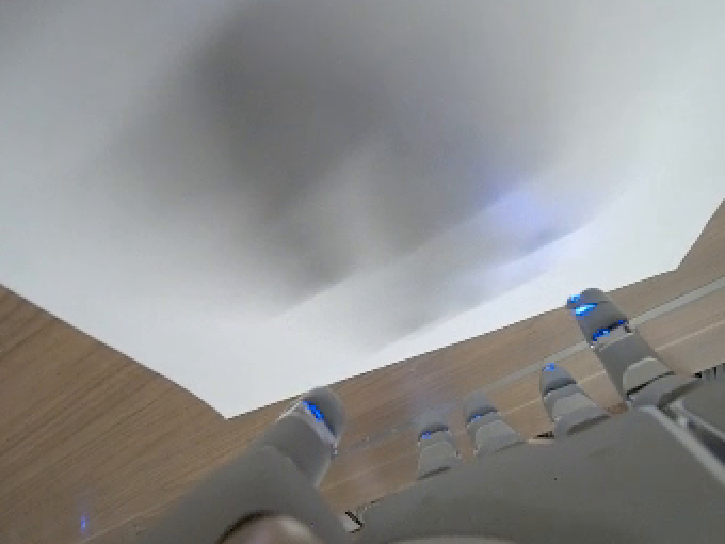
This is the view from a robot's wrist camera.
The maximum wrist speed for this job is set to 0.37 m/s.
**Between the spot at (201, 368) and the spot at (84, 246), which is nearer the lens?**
the spot at (84, 246)

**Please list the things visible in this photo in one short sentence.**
The photo shows a white sheet of paper, a wood-grain surface and a grey robotic hand with blue reflections on its fingers.

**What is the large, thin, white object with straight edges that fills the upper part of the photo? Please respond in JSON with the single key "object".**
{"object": "sheet of paper"}

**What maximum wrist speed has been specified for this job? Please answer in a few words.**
0.37 m/s

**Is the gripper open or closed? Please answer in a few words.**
The gripper is open.

